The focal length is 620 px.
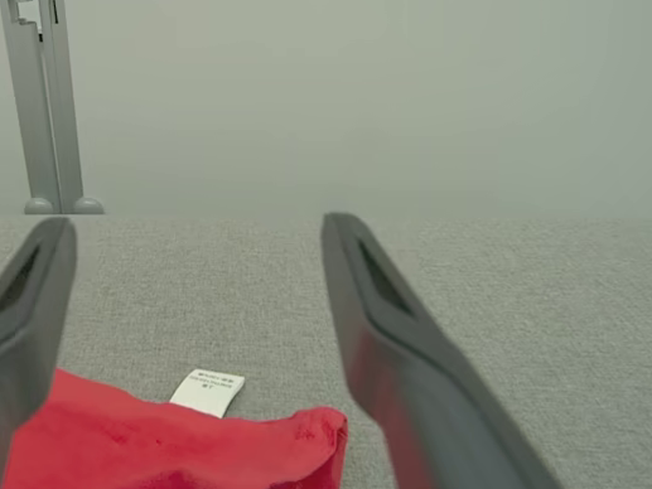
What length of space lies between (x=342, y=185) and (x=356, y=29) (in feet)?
0.634

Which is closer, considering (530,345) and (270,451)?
(270,451)

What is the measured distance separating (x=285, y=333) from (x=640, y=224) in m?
0.328

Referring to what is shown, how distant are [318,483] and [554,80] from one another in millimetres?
647

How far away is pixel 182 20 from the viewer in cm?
67.6

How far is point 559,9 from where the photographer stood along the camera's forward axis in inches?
28.75

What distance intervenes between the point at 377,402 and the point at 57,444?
8.13 inches

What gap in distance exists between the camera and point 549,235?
0.503 metres

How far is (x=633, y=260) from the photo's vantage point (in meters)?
0.480

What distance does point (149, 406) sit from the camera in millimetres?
281

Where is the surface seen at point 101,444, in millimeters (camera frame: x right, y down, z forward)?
(-92, 84, 253)

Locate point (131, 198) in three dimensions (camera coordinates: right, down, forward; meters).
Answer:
(-0.248, -0.057, 0.776)

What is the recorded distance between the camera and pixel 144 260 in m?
0.405

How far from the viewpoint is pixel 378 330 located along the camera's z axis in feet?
0.294

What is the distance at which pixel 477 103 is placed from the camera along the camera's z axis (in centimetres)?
77.3

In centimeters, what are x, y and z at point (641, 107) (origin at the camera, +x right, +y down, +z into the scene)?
(35.6, -16.0, 80.1)

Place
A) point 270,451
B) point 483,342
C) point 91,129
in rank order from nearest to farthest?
point 270,451
point 483,342
point 91,129

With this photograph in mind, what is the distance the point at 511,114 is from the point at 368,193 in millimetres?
186

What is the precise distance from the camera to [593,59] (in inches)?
30.12

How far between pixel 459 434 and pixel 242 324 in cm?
28.3

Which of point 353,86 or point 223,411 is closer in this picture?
point 223,411

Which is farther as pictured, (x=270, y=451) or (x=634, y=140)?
(x=634, y=140)

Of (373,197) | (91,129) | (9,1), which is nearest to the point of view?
(9,1)
